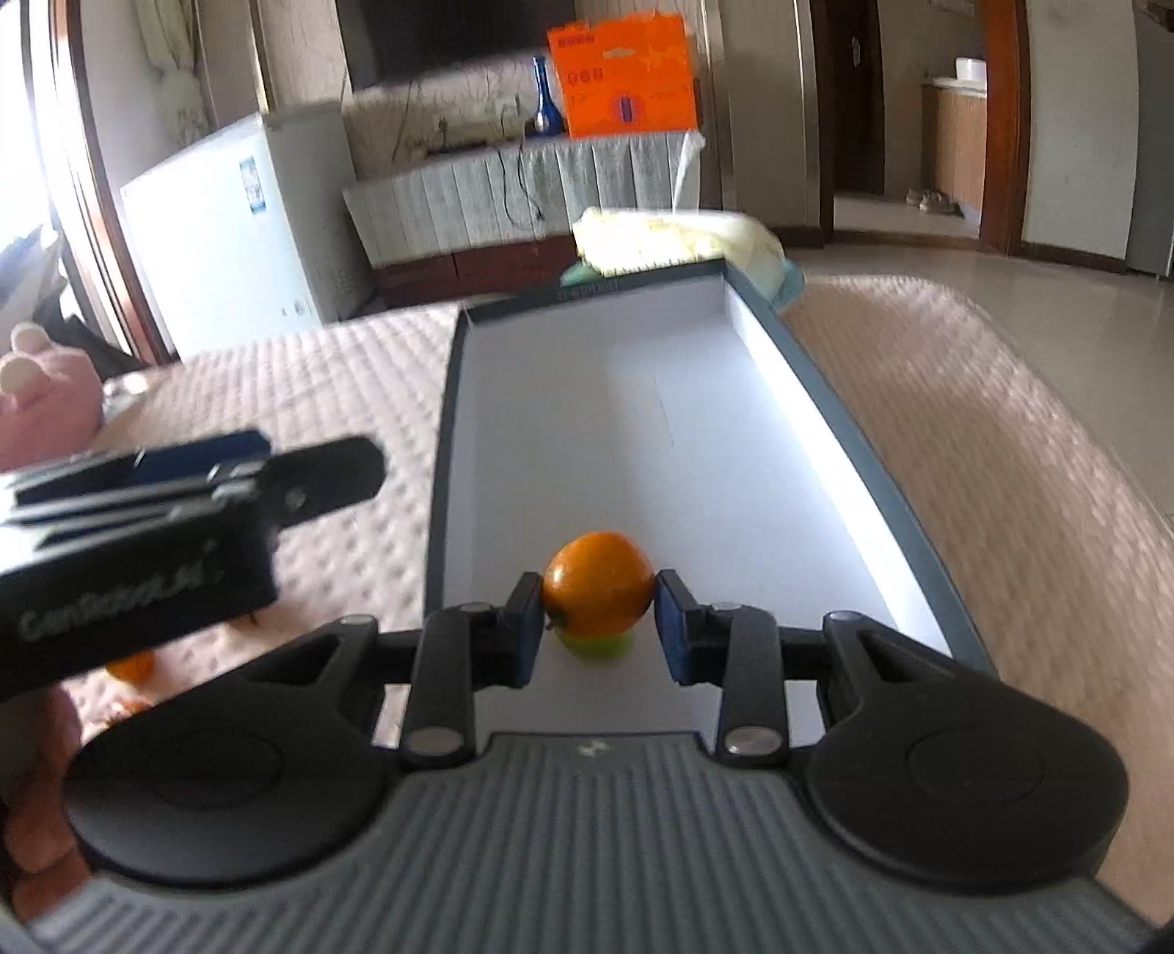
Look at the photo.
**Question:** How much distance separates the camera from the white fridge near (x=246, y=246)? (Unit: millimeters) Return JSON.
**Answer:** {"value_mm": 1539}

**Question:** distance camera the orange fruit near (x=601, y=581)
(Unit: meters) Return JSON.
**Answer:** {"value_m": 0.131}

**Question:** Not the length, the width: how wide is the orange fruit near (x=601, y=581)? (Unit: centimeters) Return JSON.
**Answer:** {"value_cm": 2.9}

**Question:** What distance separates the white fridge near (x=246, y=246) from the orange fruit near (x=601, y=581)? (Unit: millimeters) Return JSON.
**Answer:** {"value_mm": 2025}

